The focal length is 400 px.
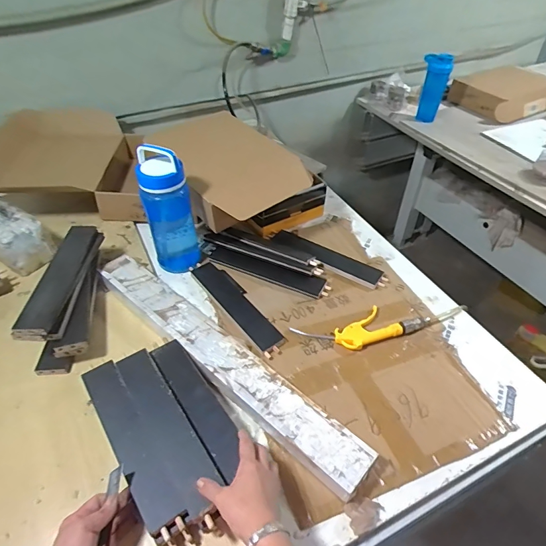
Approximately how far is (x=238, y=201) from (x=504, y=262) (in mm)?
1403

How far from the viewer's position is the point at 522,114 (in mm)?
1528

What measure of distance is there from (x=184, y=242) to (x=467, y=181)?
1.421m

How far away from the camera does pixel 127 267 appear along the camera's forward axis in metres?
0.860

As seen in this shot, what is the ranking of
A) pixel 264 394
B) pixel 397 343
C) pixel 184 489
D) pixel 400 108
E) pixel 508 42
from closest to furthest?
pixel 184 489
pixel 264 394
pixel 397 343
pixel 400 108
pixel 508 42

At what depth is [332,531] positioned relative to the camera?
1.822 ft

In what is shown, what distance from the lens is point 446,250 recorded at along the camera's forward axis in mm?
2145

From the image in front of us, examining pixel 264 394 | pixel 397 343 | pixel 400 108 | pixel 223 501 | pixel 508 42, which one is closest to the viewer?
pixel 223 501

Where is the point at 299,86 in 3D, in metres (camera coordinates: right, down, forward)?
(0.103, -0.718, 1.528)

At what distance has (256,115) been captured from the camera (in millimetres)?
1468

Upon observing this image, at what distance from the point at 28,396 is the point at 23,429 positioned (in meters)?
0.061

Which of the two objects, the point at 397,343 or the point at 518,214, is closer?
the point at 397,343

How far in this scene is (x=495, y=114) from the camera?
1477mm

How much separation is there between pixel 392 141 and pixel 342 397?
1436mm

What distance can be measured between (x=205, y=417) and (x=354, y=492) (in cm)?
24.5

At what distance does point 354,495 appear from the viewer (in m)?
0.576

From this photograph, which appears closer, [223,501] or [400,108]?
[223,501]

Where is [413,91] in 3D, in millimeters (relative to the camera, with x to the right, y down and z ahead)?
(590, -762, 1663)

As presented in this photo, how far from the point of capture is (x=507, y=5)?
5.617 feet

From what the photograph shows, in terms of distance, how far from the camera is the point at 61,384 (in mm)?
698

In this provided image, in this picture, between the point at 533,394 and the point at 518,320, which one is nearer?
the point at 533,394

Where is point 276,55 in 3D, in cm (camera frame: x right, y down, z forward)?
(1.3, -76.7, 140.2)

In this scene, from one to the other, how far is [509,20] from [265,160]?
1644 mm
